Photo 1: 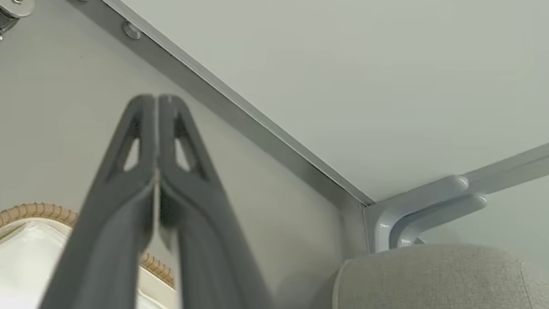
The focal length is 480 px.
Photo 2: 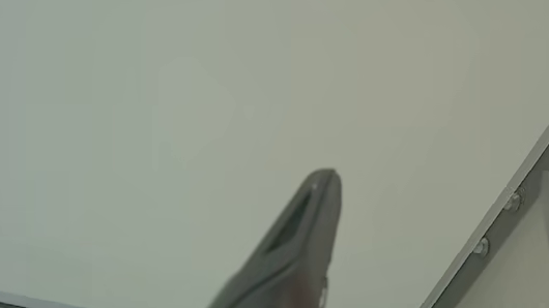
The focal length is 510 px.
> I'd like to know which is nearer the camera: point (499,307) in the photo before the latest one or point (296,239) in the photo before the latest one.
point (499,307) in the photo before the latest one
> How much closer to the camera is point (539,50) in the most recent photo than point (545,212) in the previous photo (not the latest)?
0.367 m
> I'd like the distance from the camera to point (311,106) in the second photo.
0.681 m
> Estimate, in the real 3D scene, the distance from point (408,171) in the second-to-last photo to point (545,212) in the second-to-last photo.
0.251 m
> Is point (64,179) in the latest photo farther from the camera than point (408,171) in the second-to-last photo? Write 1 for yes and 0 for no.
0
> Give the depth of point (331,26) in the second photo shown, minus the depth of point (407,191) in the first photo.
-0.330 m
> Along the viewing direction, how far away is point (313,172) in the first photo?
1.012 m
